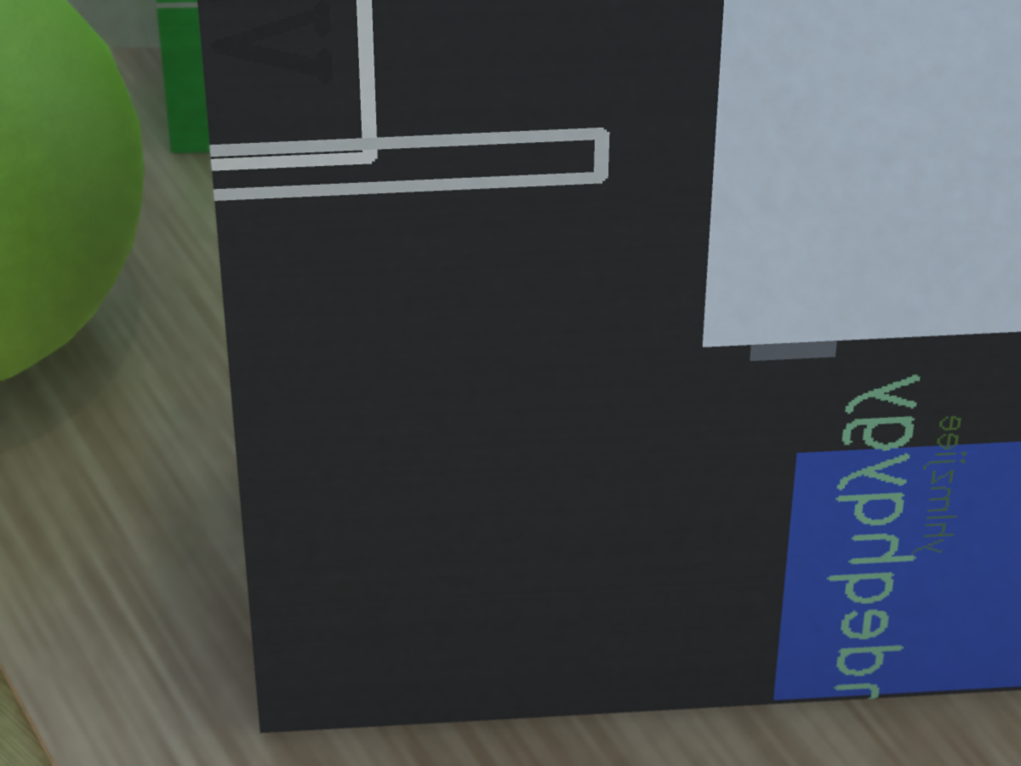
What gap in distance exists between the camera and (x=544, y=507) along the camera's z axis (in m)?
0.408

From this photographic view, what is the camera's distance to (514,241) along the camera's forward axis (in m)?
0.375

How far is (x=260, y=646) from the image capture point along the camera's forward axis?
1.386 ft

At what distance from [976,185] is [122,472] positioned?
171 mm

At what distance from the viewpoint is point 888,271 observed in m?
0.383

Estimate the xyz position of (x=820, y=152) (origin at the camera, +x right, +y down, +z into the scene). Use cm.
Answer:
(4.1, -3.0, 36.9)

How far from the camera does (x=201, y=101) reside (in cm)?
53.9

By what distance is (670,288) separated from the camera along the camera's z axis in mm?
382

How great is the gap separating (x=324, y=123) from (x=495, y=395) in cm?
5.3

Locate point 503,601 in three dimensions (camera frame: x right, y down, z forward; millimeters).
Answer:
(-1, 33, 420)

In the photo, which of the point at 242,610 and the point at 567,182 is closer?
the point at 567,182

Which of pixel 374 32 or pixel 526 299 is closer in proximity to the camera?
pixel 374 32

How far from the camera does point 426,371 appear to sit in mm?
389

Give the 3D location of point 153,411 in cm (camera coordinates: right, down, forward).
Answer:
(-6.2, 0.5, 49.2)

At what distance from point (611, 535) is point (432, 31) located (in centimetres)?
9.3

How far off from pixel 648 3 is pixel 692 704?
131 mm

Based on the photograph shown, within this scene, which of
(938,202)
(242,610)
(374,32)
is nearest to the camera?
(374,32)

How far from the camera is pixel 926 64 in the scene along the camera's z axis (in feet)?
1.183

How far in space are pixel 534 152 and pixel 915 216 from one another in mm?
53

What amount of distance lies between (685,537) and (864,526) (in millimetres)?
27

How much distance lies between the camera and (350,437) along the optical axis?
15.59 inches

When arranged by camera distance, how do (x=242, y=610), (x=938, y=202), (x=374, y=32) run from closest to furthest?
(x=374, y=32)
(x=938, y=202)
(x=242, y=610)
